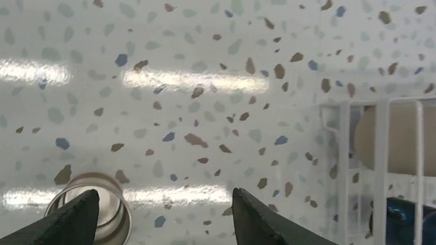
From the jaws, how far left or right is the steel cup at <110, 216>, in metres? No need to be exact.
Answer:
left 0.08 m
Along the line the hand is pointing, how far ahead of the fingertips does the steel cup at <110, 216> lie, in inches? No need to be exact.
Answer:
roughly 4 in
